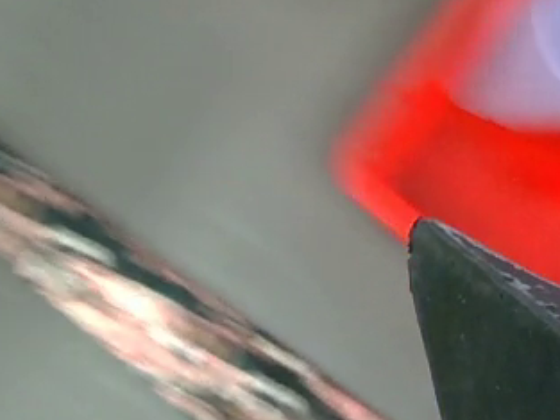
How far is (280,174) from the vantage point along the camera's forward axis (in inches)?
16.23

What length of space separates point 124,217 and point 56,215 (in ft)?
0.13

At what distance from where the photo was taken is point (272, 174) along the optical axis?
1.350 feet

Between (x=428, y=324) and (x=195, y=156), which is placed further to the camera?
(x=195, y=156)

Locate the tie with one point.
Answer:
(93,281)

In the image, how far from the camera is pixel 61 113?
389 mm

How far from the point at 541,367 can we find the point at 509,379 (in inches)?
0.43

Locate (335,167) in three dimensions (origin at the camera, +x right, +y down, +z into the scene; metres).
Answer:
(0.032, -0.026, 0.418)

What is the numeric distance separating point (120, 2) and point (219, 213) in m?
0.14

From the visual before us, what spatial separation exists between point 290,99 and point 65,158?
5.32 inches

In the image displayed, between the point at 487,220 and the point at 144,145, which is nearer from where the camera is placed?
the point at 144,145

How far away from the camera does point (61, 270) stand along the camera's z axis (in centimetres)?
39.1

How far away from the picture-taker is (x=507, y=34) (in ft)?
1.17

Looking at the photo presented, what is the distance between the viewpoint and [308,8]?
1.353 ft

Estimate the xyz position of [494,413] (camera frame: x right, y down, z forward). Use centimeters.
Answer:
(3.3, 3.1, 11.4)

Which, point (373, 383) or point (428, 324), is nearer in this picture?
point (428, 324)

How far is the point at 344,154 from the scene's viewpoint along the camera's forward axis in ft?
1.37

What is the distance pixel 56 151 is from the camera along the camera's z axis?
38.9 centimetres
